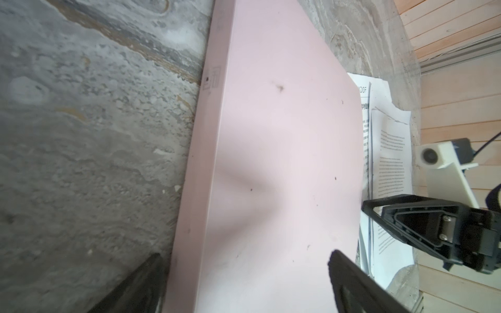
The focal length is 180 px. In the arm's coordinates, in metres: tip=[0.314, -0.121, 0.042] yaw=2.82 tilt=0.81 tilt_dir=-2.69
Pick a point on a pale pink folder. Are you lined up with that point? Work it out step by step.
Pale pink folder: at (272, 188)
Where the gripper would land if lowered straight down: (233, 255)
Offset right in the picture ≈ 0.031 m
Offset up in the picture ≈ 0.036 m
Picture right, in the arm's axes = (cos(yaw), sin(yaw)) = (cos(2.82), sin(2.82)) = (-0.949, 0.316)
Picture up, in the arm's axes = (-sin(yaw), cos(yaw)) = (-0.316, -0.949)
Move = offset right × picture right + offset up × picture up = 0.031 × (-0.949, 0.316) + 0.036 × (-0.316, -0.949) = (-0.041, -0.024) m
Goal = tip + move = (0.314, -0.121) + (-0.041, -0.024) = (0.273, -0.145) m
Distance to move = √((-0.041)² + (-0.024)²) = 0.048 m
Lined up (within 0.02 m)? 0.048 ≥ 0.02, so no
